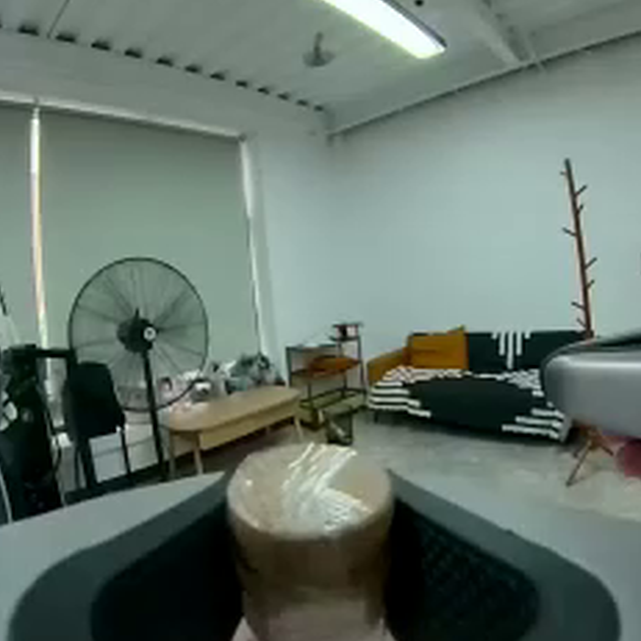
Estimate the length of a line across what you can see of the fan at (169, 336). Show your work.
Physical span ≈ 59.6 cm
Endpoints: (113, 379), (204, 311)
Apparent span = √((204 − 113)² + (379 − 311)²) = 114 px
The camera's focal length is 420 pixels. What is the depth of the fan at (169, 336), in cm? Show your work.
Distance = focal length × physical span ÷ apparent span = 420 × 59.6 ÷ 114 = 219.6 cm
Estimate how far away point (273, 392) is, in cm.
296.3
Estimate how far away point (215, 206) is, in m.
3.397
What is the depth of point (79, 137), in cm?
263.4
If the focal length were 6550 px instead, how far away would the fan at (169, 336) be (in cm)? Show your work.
Distance = focal length × physical span ÷ apparent span = 6550 × 59.6 ÷ 114 = 3424.4 cm
